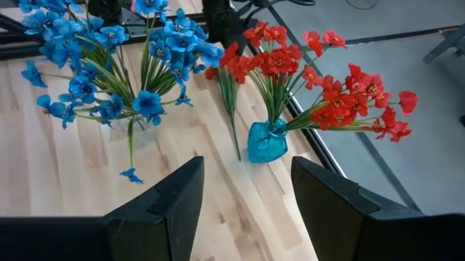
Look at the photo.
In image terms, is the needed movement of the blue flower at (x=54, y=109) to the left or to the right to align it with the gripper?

Right

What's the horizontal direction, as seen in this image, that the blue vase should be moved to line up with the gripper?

Left

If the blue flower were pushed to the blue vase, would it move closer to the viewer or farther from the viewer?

Farther

